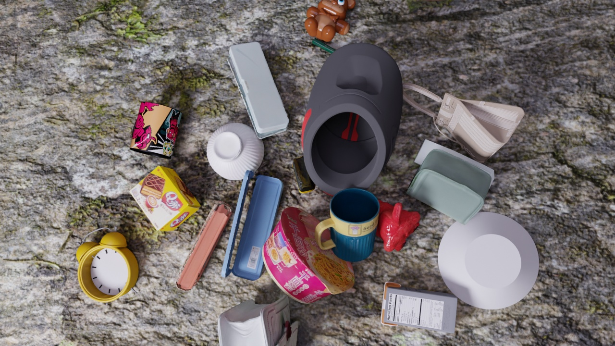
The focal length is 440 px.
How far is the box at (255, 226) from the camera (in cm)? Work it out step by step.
Edges: (265, 175), (239, 277)
Actual size ≈ 20.2 cm
Size in the image = √((265 - 239)² + (277 - 175)²) = 105 px
Depth = focal length · actual size / size in the image = 440 · 20.2 / 105 = 84.6 cm
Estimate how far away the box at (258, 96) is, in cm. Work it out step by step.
Edges: (239, 44), (274, 135)
Actual size ≈ 19.6 cm
Size in the image = √((274 - 239)² + (135 - 44)²) = 97 px
Depth = focal length · actual size / size in the image = 440 · 19.6 / 97 = 88.9 cm
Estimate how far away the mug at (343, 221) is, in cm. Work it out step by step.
Edges: (351, 188), (351, 262)
Actual size ≈ 12.8 cm
Size in the image = 262 - 188 = 74 px
Depth = focal length · actual size / size in the image = 440 · 12.8 / 74 = 76.1 cm
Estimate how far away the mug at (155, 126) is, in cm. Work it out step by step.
Edges: (161, 104), (149, 154)
Actual size ≈ 10.6 cm
Size in the image = √((161 - 149)² + (154 - 104)²) = 51 px
Depth = focal length · actual size / size in the image = 440 · 10.6 / 51 = 91.5 cm
